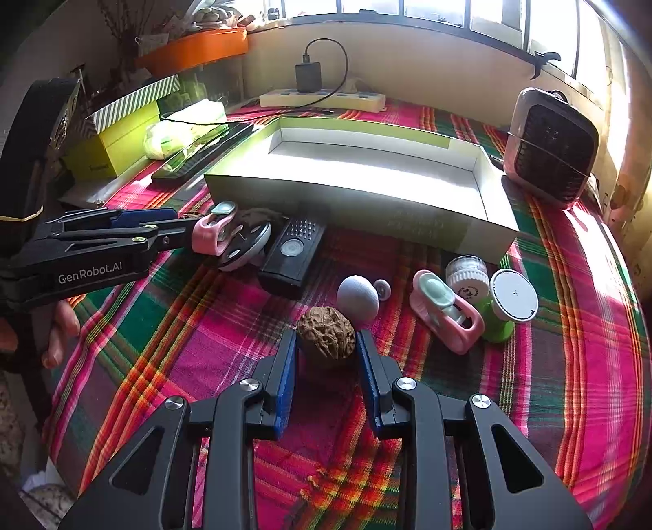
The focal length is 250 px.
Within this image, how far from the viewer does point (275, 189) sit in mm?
169

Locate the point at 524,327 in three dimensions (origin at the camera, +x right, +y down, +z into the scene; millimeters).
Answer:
(133, 36, 124)

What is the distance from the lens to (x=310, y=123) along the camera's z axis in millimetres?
258

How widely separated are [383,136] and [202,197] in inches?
8.07

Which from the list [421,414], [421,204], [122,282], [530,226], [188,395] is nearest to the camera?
[421,414]

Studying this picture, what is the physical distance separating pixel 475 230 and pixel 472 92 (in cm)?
47.6

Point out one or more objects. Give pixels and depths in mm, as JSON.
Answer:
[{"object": "grey egg", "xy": [359, 300], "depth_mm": 122}, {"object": "black rectangular remote", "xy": [294, 253], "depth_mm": 141}, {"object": "small jar", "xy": [467, 273], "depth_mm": 123}, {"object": "pink gadget", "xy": [216, 232], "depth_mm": 143}, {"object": "brown walnut", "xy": [325, 337], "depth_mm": 108}]

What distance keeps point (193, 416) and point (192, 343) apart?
75 millimetres

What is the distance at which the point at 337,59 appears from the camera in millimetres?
414

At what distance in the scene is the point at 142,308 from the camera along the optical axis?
14.5 centimetres

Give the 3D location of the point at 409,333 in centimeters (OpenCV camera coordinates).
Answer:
(4.8, 3.3, 13.1)

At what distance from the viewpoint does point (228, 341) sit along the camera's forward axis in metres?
0.131

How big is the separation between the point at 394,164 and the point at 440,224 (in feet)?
0.404

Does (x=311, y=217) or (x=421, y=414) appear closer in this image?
(x=421, y=414)

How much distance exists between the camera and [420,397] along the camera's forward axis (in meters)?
0.070

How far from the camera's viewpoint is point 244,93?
0.514 m

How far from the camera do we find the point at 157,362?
12.1cm

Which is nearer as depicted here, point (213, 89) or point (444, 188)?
point (444, 188)
